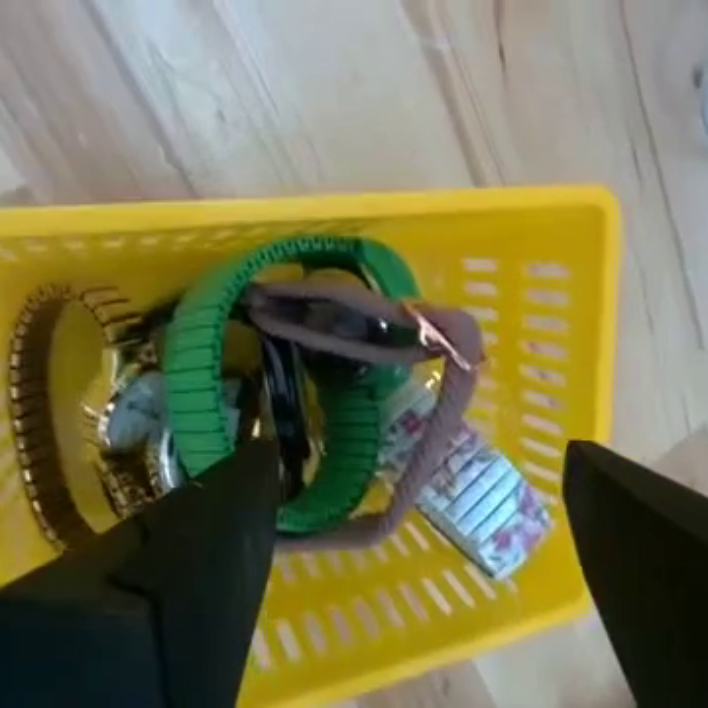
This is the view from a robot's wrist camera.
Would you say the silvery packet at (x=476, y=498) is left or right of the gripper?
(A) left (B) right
(B)
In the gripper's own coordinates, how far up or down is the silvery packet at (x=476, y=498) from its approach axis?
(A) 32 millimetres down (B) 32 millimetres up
(A)
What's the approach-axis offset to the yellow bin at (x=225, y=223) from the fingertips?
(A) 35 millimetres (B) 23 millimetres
(B)
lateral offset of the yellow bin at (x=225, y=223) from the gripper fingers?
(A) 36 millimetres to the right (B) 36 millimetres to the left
(B)
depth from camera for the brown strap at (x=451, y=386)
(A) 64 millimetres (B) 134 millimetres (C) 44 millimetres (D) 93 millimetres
(B)
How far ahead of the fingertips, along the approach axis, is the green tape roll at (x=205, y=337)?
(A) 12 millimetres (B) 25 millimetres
(B)
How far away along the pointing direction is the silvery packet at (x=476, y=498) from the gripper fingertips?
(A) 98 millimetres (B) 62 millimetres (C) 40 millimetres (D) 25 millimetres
(C)
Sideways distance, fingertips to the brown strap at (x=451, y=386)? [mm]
8 millimetres to the right
